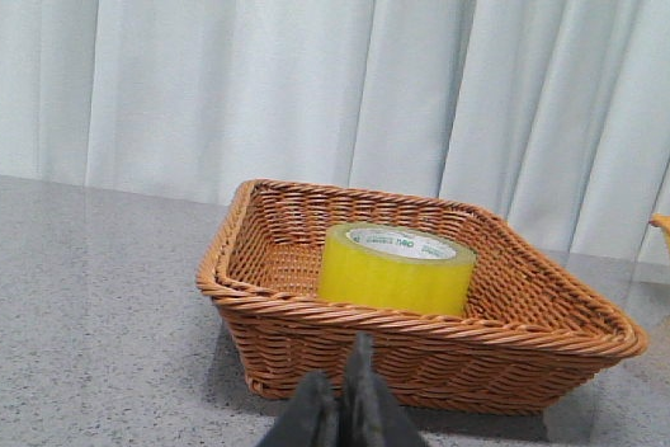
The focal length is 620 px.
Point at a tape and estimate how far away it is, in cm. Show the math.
Pixel: (376, 266)
Edges: (323, 258), (470, 278)
Size in the image = sqrt((470 - 323)^2 + (278 - 258)^2) = 148 px
True size ≈ 10.4 cm
Depth = focal length * true size / size in the image = 620 * 10.4 / 148 = 43.6 cm
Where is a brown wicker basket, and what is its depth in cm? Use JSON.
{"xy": [537, 333], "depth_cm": 30.7}
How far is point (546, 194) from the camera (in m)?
0.81
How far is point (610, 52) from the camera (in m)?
0.76
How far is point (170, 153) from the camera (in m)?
0.76
